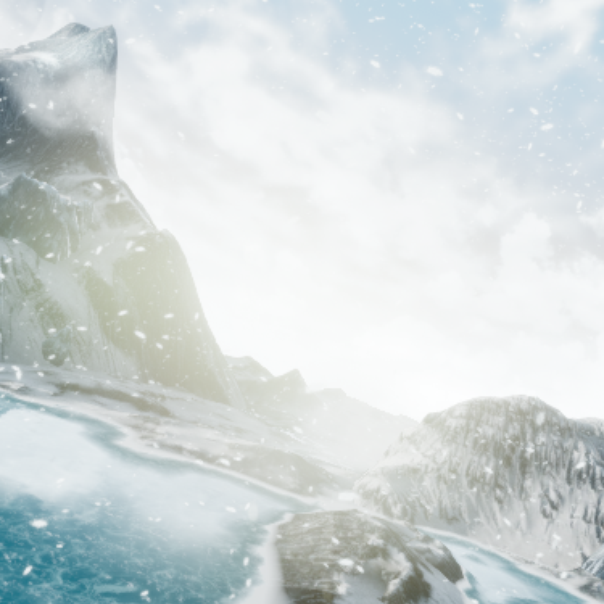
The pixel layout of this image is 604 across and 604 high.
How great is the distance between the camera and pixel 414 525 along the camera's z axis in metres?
15.1

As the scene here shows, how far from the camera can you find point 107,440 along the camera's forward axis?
49.3 feet

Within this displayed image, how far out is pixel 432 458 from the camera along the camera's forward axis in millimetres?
18517

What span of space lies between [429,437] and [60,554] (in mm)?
14905

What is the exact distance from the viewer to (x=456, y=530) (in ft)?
51.4

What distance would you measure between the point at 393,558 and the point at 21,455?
28.2ft

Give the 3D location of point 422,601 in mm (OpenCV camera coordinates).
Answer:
(1973, 4873, 8255)

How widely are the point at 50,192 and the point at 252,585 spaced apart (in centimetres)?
3142

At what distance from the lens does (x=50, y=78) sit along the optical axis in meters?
51.1

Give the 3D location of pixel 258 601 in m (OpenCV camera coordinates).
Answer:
(-0.61, 4.31, 7.39)

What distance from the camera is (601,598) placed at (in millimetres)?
12490

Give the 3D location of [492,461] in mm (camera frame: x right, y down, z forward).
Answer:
(6941, 5821, 18450)

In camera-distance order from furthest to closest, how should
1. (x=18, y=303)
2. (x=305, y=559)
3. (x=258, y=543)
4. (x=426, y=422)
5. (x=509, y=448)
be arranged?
(x=18, y=303)
(x=426, y=422)
(x=509, y=448)
(x=258, y=543)
(x=305, y=559)

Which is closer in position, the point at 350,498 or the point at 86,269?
the point at 350,498

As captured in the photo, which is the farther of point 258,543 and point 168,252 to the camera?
point 168,252

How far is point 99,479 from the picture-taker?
38.2 ft

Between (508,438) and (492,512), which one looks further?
(508,438)

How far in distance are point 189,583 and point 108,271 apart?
2844 cm

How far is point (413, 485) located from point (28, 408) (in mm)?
12750

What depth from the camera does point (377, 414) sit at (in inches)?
2747

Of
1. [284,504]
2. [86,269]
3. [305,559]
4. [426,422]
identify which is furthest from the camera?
[86,269]

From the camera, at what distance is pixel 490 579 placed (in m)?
12.8

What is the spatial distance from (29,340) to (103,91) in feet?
129
